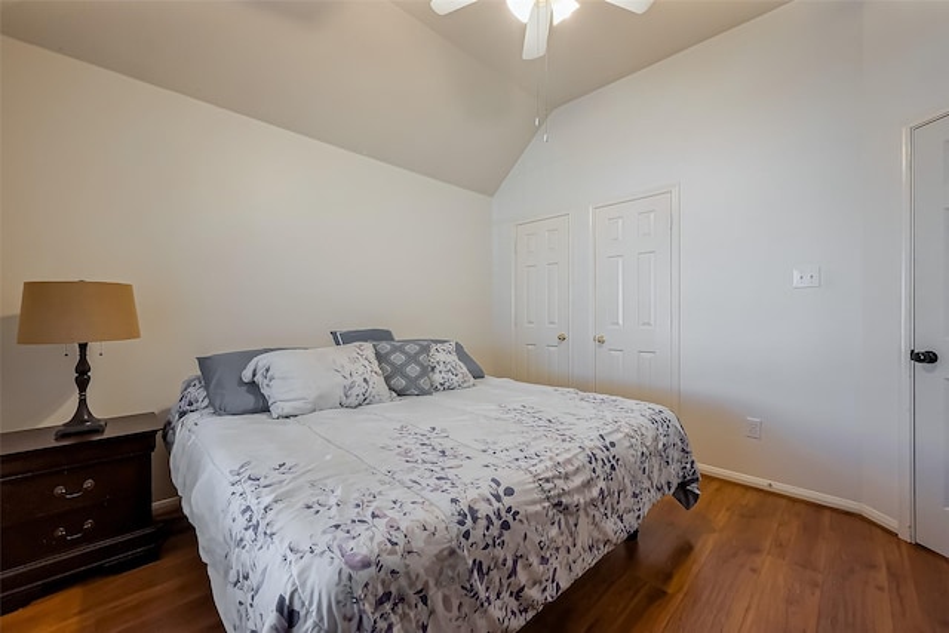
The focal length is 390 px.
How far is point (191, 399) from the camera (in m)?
2.018
